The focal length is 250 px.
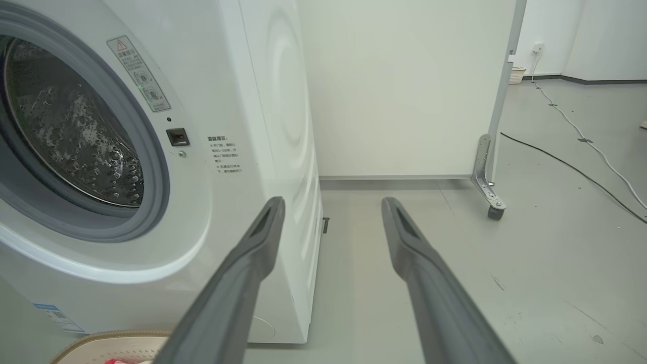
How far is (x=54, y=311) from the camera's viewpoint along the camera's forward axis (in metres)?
0.507

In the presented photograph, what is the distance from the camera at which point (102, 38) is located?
9.45 inches

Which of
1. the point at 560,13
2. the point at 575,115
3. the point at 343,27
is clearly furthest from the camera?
the point at 560,13

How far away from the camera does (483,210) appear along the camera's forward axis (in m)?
0.874

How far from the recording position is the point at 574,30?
2.227 m

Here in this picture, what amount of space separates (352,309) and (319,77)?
0.694m

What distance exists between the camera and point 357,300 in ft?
2.024

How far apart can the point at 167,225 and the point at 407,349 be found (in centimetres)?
51.7

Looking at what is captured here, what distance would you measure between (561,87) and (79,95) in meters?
3.188

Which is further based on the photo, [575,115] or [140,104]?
[575,115]

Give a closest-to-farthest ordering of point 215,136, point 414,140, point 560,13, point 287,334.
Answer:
point 215,136 < point 287,334 < point 414,140 < point 560,13

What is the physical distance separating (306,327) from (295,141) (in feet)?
1.245

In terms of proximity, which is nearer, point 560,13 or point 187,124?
point 187,124

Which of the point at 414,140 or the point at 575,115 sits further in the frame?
the point at 575,115

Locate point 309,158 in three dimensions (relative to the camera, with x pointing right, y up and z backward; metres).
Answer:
(-0.035, 0.063, -0.644)

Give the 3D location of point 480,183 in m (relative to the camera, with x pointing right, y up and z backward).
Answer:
(0.582, -0.001, -0.905)

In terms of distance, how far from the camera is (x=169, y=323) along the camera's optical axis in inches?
19.17

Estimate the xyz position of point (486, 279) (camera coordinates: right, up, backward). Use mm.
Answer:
(425, -252, -637)

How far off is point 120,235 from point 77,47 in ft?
0.911

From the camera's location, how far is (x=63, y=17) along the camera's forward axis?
0.758ft

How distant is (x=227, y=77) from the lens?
242mm

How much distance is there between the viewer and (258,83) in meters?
0.286

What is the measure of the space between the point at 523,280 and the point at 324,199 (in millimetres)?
674
